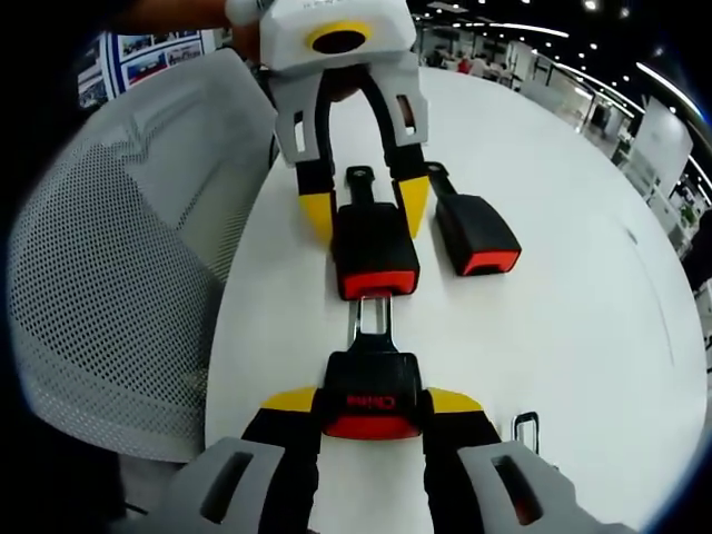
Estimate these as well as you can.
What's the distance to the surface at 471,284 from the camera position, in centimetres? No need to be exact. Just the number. 17
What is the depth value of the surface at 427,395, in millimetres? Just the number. 99
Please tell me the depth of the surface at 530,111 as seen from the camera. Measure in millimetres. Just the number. 585
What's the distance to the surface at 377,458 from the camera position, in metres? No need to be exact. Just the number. 0.11
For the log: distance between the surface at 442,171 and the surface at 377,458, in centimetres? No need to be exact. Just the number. 27
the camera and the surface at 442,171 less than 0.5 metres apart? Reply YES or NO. YES
